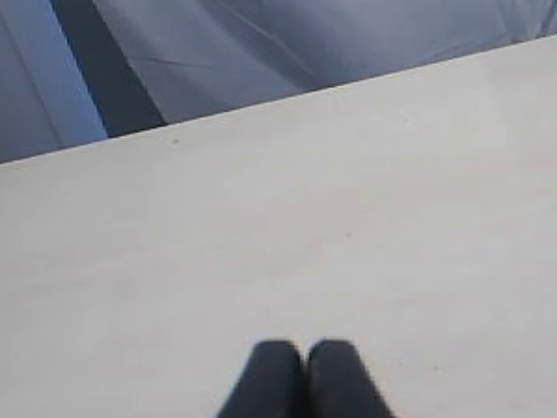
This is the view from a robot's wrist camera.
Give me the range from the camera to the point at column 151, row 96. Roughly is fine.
About 41 inches.
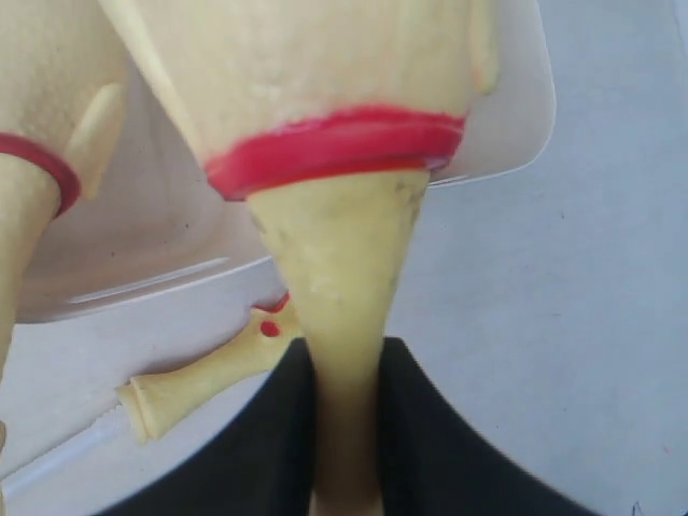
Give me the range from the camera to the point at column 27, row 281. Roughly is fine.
About 12 inches.
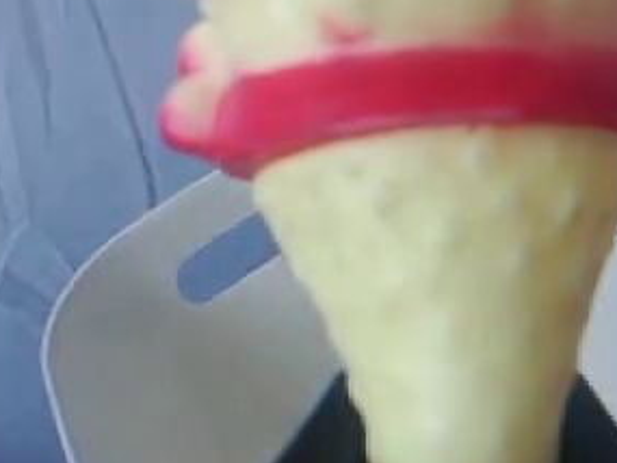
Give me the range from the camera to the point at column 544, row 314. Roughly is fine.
About 3 inches.
